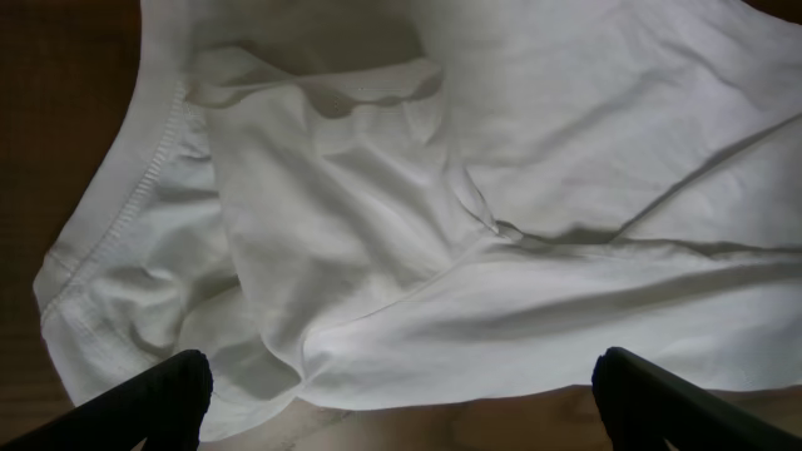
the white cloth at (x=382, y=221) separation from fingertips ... 13.5 centimeters
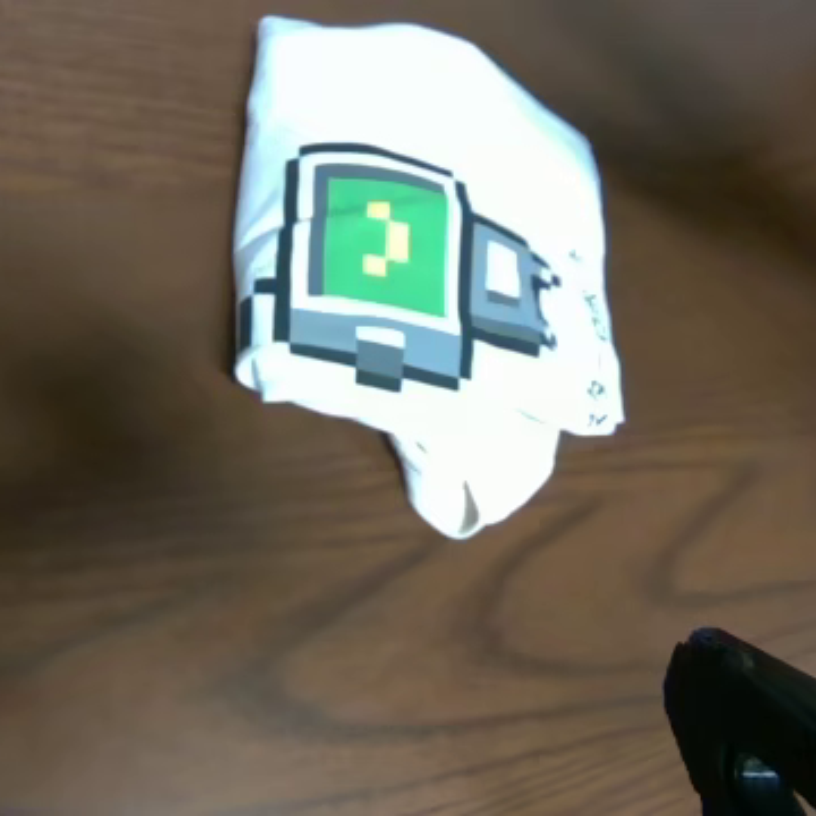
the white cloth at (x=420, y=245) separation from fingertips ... 23.6 centimeters
